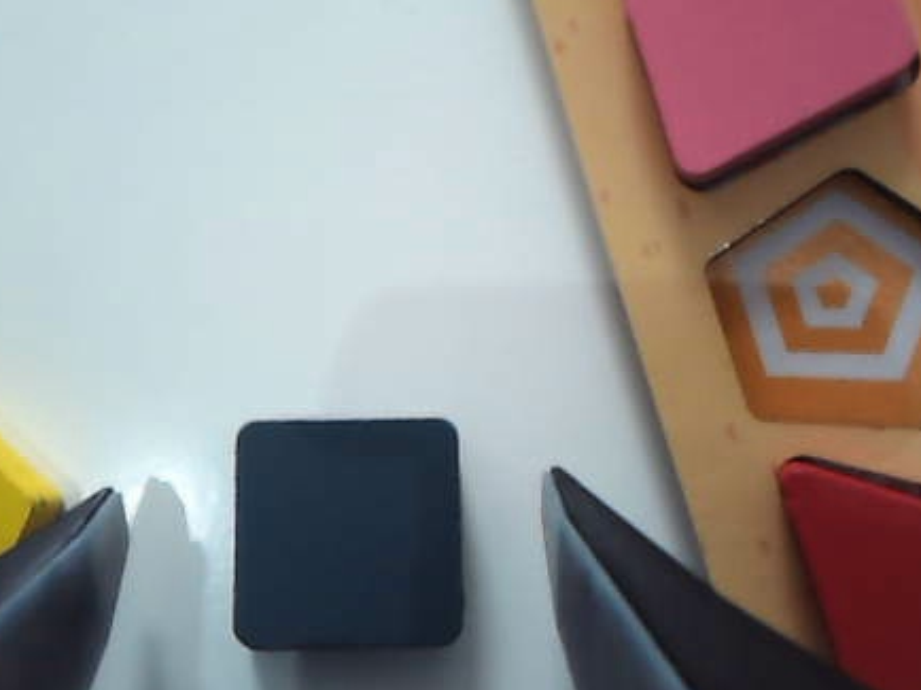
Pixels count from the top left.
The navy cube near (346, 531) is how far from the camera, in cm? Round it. 13
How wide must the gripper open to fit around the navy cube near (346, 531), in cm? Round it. 3
